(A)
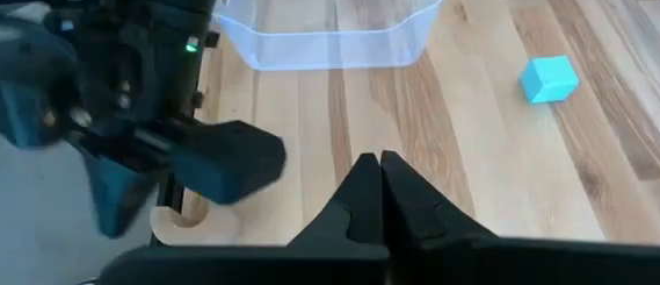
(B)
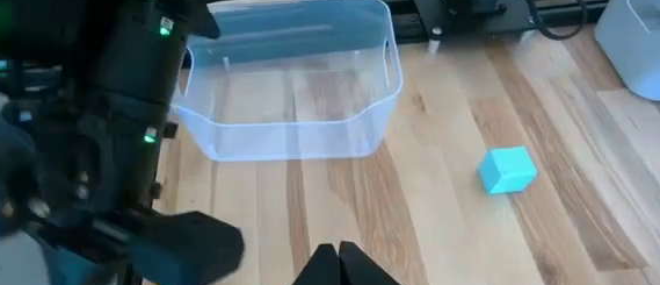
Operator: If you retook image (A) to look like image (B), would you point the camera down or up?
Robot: Up
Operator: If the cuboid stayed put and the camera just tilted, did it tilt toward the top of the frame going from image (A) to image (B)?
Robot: Yes
